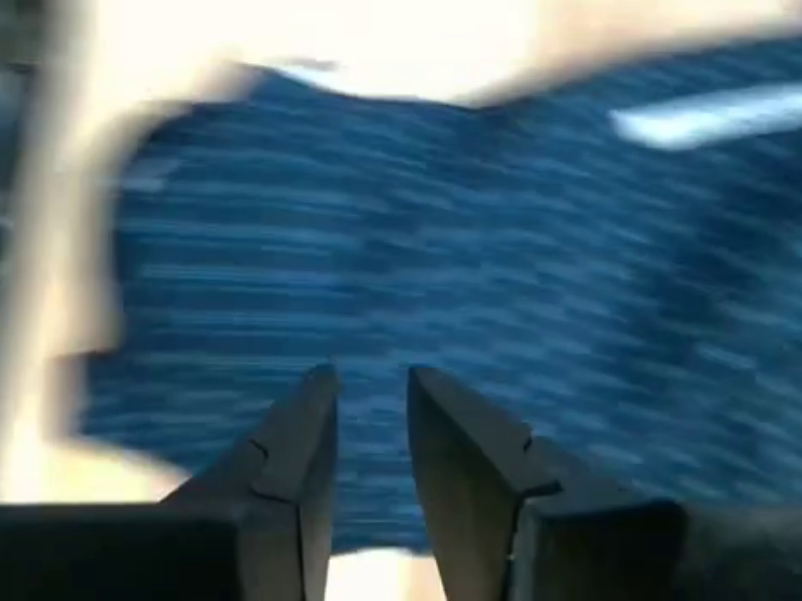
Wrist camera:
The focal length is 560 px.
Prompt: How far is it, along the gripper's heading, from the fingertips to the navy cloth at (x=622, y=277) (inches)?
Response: 4.4 inches

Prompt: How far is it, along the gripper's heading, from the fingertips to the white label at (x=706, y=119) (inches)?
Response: 5.3 inches

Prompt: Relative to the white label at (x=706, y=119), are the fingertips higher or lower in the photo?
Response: lower

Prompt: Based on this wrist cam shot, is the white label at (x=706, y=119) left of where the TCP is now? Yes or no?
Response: no

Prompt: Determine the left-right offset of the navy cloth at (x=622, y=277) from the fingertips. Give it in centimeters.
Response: right: 10.7 centimeters

